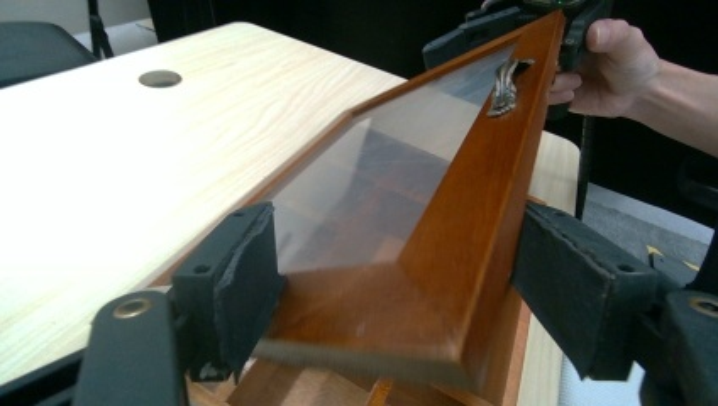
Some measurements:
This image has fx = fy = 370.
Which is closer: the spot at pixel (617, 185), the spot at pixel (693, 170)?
the spot at pixel (693, 170)

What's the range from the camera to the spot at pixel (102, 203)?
0.305 m

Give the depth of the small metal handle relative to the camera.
0.158 m

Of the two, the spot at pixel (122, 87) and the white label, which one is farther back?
no white label in this image

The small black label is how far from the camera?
not in frame

